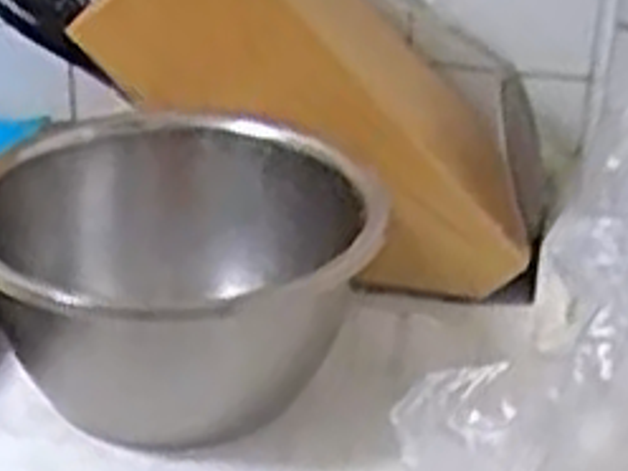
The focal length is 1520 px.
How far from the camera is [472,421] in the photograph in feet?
1.718

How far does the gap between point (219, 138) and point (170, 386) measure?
14.5 centimetres

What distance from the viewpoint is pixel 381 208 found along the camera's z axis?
70.5 cm

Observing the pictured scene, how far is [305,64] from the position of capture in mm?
754

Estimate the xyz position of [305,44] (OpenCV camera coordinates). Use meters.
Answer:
(-0.005, -0.094, 0.750)

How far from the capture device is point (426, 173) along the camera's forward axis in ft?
2.547

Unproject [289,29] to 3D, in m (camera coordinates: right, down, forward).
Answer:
(-0.012, -0.102, 0.753)

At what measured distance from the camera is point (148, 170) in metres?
0.713

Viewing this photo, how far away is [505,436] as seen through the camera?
51.6 centimetres

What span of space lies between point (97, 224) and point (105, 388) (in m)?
0.090

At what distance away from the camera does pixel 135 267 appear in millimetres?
697

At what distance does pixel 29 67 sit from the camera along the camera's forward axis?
0.867 meters

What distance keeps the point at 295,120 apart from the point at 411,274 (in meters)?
0.106

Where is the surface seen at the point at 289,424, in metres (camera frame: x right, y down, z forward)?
(-0.011, 0.088, 0.701)

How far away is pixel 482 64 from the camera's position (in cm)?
77.5

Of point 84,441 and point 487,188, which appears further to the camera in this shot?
point 487,188

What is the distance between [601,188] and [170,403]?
0.279m

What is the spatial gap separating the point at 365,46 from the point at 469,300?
0.143m

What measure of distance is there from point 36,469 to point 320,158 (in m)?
0.200
